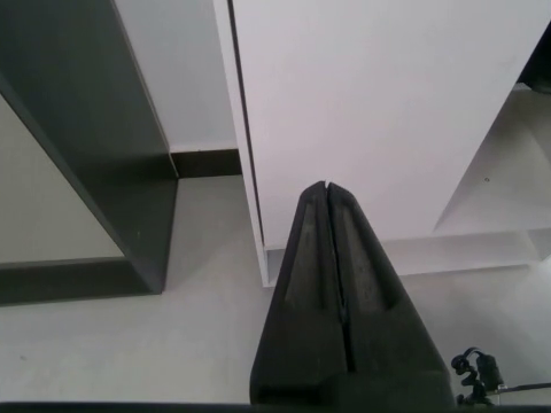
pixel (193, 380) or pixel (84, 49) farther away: pixel (193, 380)
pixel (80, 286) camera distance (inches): 23.2
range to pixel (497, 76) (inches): 12.0
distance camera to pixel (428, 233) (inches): 19.4
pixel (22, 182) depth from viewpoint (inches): 15.0
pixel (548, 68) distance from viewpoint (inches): 14.3
